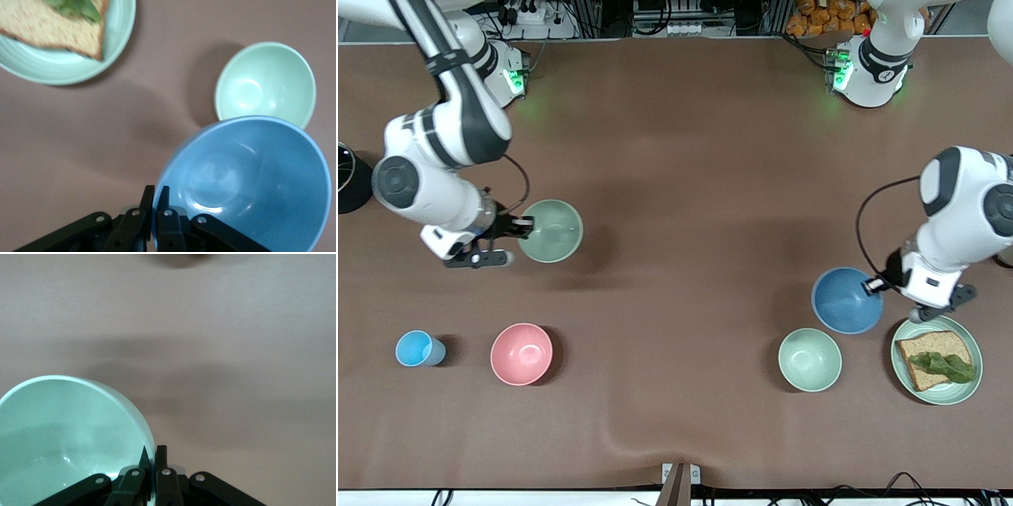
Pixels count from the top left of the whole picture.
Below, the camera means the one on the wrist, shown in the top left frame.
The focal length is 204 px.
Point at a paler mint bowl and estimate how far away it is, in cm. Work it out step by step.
Position in the image: (267, 84)
Edges: (218, 78), (316, 88)
Size in pixels = √((316 - 218)² + (88 - 78)²) = 99 px
Real size ≈ 13.0 cm
Depth = focal length × real size / size in pixels = 204 × 13.0 / 99 = 26.8 cm
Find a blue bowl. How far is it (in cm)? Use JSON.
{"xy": [252, 183], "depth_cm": 18.0}
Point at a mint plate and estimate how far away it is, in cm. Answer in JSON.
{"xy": [73, 68], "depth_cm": 26.5}
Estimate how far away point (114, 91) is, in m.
0.28
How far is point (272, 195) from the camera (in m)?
0.17
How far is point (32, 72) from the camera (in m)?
0.25
